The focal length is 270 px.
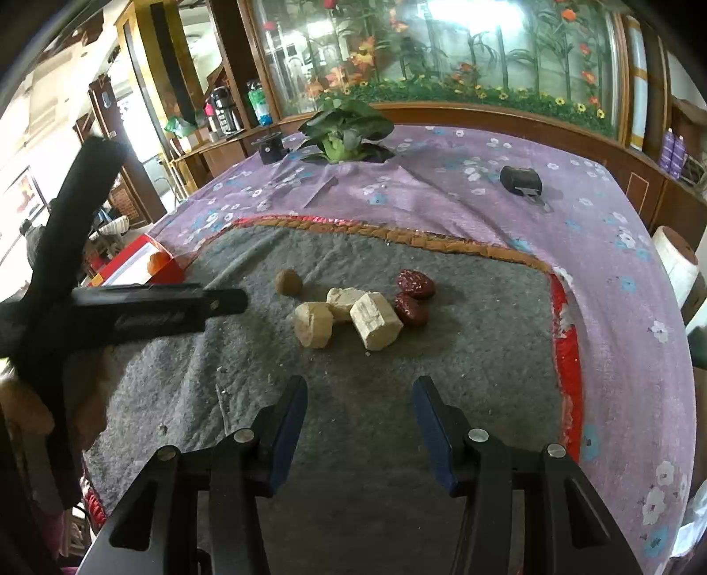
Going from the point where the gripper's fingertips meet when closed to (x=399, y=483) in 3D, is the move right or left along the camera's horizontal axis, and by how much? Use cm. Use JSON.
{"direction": "right", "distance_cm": 2.1}

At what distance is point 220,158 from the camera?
4.558 ft

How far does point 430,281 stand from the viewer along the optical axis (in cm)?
18.5

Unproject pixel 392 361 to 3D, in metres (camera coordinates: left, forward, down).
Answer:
(-0.022, 0.167, 0.029)

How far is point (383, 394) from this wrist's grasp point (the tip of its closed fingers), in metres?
0.031

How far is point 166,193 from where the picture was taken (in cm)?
319.1

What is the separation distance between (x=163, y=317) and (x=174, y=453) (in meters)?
0.060

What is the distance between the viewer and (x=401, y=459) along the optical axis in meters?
0.128

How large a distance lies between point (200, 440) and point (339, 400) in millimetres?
101

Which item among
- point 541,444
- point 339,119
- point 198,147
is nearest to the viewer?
point 541,444

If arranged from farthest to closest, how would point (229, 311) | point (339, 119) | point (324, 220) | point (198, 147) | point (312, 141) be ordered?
point (198, 147)
point (312, 141)
point (339, 119)
point (324, 220)
point (229, 311)

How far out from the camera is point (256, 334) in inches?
7.91

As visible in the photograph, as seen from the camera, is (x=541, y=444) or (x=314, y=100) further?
(x=314, y=100)

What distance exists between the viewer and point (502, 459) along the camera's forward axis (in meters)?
0.062

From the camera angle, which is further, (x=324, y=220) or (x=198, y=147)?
(x=198, y=147)

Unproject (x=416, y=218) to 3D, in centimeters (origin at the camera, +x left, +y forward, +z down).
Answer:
(-6.0, 25.4, -9.6)

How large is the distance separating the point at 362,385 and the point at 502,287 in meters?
0.125

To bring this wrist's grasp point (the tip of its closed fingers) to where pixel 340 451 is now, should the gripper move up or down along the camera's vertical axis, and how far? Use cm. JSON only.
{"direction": "down", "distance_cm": 3.8}

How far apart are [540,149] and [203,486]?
2.108 ft

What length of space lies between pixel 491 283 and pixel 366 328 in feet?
0.341

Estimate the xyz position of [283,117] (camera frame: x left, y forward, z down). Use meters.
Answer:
(0.427, 1.242, -1.151)

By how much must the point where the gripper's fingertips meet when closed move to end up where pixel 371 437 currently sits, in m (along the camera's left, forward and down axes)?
(-0.007, 0.010, 0.031)

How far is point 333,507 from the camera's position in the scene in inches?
4.60

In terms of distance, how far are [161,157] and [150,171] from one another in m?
2.215

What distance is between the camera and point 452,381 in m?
0.151

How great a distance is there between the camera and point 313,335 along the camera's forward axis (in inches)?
6.51

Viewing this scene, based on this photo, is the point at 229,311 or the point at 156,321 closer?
the point at 156,321
